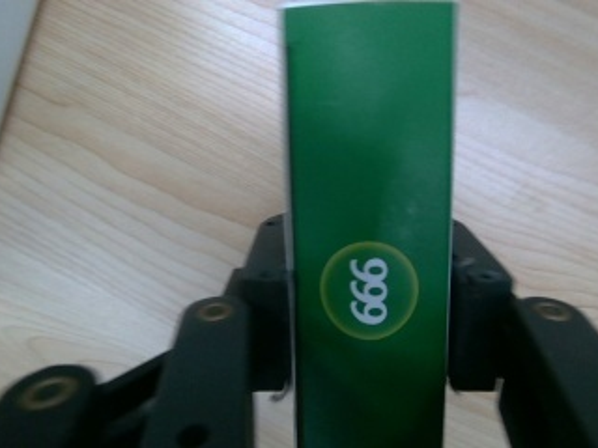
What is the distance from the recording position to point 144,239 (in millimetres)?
221

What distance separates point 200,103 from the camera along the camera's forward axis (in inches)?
8.19

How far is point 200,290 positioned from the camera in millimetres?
221

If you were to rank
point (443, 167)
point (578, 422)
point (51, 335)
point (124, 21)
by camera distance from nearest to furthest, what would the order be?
point (578, 422) < point (443, 167) < point (124, 21) < point (51, 335)

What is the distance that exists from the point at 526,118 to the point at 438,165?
153mm

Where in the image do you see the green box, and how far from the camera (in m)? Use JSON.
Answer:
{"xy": [367, 187], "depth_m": 0.074}

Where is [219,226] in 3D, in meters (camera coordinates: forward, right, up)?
(0.215, -0.041, -0.001)

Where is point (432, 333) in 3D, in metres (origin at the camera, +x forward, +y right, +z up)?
(0.077, 0.026, -0.021)

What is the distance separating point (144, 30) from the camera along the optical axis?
206mm

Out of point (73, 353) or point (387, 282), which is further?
point (73, 353)

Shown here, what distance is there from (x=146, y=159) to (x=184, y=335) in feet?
0.548

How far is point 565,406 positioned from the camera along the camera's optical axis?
0.164ft

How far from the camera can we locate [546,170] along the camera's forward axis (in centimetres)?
19.4

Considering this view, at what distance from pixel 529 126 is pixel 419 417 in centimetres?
16.8

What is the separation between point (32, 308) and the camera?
23.3cm

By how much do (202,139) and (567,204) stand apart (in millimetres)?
187

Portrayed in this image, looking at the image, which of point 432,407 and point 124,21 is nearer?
point 432,407

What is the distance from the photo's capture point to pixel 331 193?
0.246 ft
